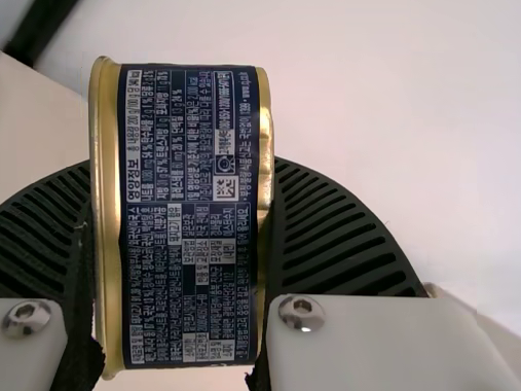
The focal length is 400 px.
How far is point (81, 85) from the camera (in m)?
0.547
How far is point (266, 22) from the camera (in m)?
0.471
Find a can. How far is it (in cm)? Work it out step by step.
Location: (188, 146)
Endpoints: (180, 65), (187, 367)
Size in the image = √((187 − 180)² + (367 − 65)²) = 302 px
True size ≈ 8.0 cm
Distance from the camera = focal length × true size ÷ size in the image = 400 × 8.0 ÷ 302 = 10.6 cm
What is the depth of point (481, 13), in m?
0.454
